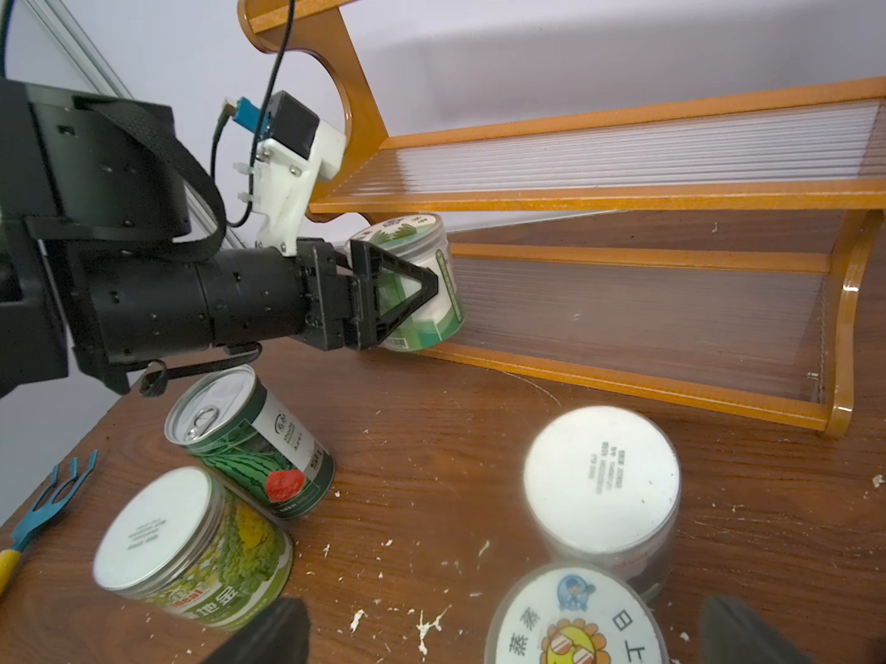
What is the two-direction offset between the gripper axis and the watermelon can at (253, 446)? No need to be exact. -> Left: 0.19 meters, down: 0.11 meters
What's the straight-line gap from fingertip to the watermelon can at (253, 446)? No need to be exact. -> About 0.30 meters
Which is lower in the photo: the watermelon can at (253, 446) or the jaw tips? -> The jaw tips
